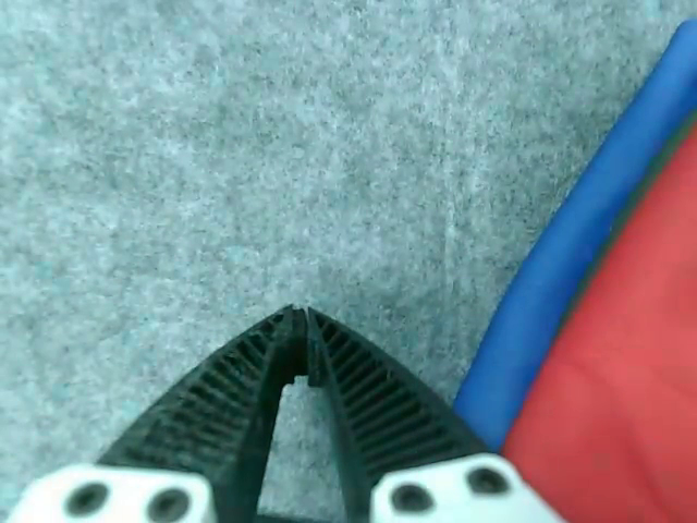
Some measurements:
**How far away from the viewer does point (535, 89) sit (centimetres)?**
14.2 cm

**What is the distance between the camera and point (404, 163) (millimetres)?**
140 mm

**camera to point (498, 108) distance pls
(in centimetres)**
14.1 cm

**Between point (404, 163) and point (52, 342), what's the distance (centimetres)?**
10.8 cm

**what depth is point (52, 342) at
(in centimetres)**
13.4 cm

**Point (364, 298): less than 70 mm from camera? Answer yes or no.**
no

